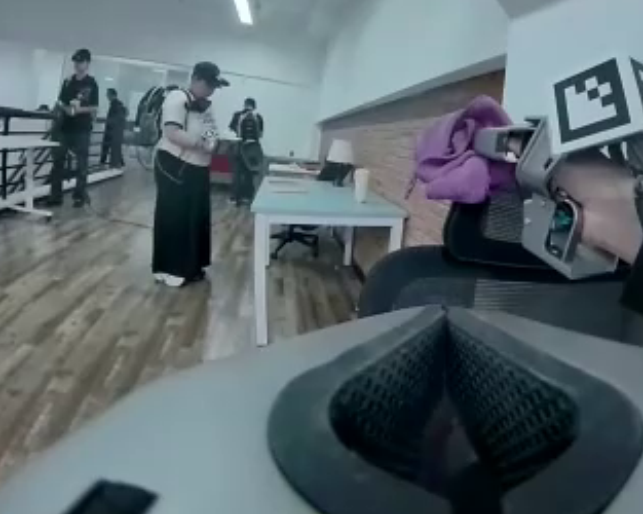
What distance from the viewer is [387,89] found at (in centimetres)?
165.6

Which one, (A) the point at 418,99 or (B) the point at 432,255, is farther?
(A) the point at 418,99

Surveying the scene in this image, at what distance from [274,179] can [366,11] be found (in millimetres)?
1747

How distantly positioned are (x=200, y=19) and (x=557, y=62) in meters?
5.583

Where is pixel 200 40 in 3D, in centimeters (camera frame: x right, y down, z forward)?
(-219.6, -320.3, 434.9)

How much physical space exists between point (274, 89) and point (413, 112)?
3887 mm

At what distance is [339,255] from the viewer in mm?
3225

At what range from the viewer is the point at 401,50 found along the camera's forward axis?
1.447 meters

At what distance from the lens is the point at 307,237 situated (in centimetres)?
336.3

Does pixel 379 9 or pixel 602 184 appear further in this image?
pixel 379 9

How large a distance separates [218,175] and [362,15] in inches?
135.56

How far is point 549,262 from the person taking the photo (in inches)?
7.69

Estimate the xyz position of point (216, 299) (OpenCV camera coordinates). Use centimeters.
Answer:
(-71.3, 29.8, 229.7)

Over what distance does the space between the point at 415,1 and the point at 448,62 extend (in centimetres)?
69.4

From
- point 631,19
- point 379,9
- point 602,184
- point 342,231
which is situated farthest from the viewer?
point 342,231

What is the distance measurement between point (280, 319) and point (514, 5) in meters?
2.044

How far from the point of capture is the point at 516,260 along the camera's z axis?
0.341 m

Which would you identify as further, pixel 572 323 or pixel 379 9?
pixel 379 9

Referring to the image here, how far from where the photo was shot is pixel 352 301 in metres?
2.368

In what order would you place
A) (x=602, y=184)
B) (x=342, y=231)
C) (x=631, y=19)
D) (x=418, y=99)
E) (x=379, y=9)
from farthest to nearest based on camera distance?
(x=342, y=231) > (x=379, y=9) > (x=418, y=99) > (x=631, y=19) > (x=602, y=184)

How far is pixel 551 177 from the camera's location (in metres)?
0.174

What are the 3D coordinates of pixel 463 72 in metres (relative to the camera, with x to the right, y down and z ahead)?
(0.497, -0.676, 0.925)

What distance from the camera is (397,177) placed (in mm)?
1877
